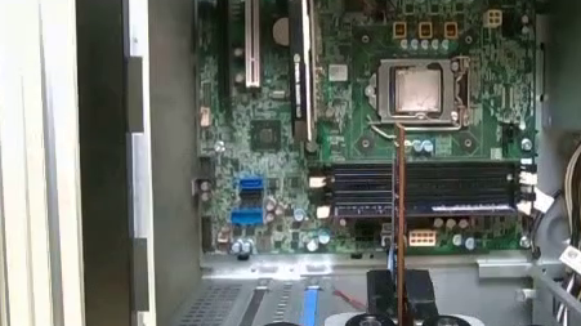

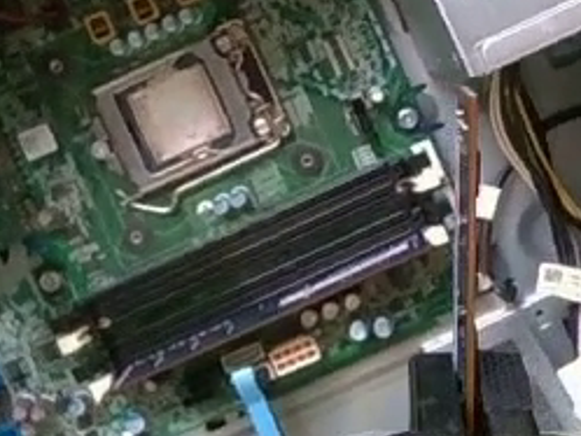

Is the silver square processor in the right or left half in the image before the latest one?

right

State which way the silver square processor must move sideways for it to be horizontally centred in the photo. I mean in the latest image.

right

